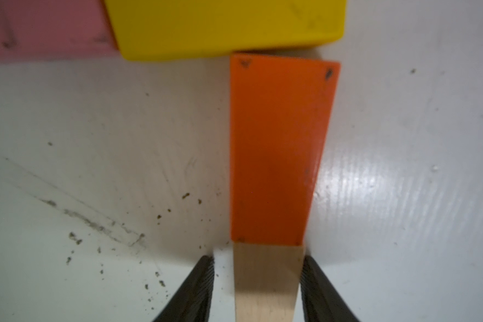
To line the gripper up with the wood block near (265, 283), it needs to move 3 millimetres right.
